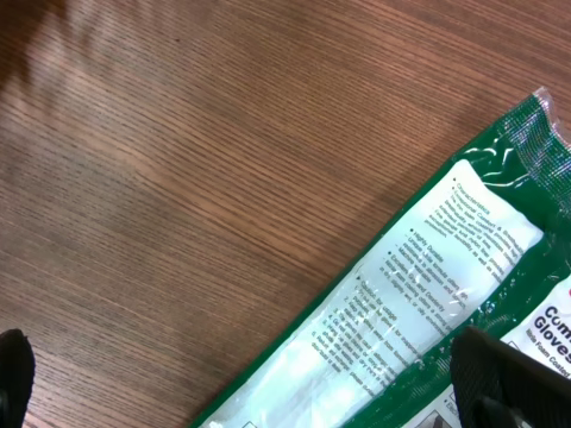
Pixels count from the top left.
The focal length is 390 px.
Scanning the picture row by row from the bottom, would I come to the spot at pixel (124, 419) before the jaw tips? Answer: yes
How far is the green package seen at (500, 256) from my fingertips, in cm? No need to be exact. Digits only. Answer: 14
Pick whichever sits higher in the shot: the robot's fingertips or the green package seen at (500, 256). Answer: the green package seen at (500, 256)
